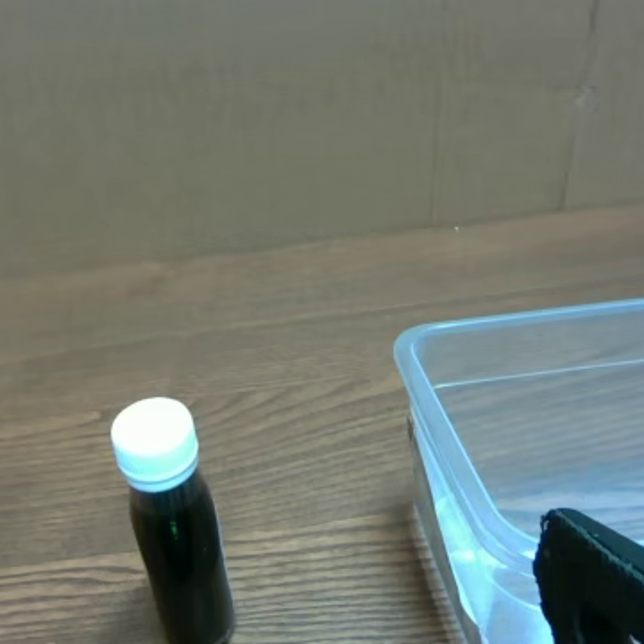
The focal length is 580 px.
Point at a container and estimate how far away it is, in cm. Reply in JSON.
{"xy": [632, 412], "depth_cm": 30.0}
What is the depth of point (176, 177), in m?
0.581
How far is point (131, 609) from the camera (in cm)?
27.0
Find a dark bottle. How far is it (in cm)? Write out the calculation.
Location: (154, 430)
Opposite edges: (134, 533), (216, 513)
Span in pixels = √((216 - 134)² + (533 - 513)²) = 84 px
Physical span ≈ 3.1 cm
Depth = focal length × physical span / span in pixels = 580 × 3.1 / 84 = 21.4 cm
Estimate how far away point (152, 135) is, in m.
0.558
